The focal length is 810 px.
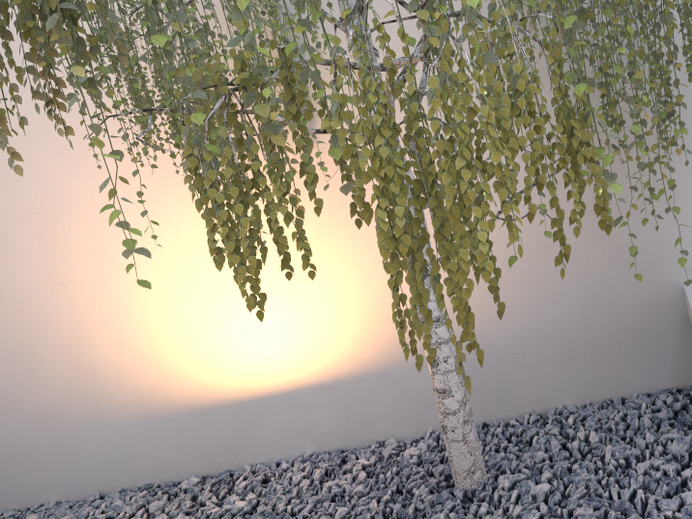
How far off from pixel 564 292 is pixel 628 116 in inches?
28.0

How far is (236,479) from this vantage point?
11.5ft

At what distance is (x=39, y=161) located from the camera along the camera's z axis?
11.8 ft

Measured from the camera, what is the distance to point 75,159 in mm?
3557

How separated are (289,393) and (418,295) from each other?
73.5 inches

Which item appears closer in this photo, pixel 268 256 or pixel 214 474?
pixel 268 256

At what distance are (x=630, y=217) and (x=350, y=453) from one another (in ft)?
4.75

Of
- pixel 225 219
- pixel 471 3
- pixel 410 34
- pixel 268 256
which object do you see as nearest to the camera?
pixel 471 3

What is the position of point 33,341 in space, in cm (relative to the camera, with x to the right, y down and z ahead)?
(-116, 33, 377)

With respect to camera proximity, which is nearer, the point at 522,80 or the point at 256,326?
the point at 522,80

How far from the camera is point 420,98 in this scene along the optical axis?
6.01 ft

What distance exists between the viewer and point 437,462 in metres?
3.05

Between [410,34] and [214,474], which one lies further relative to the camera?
[214,474]

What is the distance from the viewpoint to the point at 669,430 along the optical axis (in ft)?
8.67

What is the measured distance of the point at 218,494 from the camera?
135 inches

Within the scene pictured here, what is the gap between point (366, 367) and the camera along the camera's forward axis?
339cm

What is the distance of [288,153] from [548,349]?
4.06 ft

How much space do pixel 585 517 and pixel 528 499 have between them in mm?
287

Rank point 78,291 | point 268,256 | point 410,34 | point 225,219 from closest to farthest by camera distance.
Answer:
point 225,219, point 410,34, point 268,256, point 78,291

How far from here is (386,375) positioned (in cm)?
337

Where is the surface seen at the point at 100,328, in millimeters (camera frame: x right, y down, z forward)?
(-910, 277, 3676)

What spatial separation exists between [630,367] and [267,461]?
1.54m

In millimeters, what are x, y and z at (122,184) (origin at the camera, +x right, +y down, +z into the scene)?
(-798, -275, 3523)
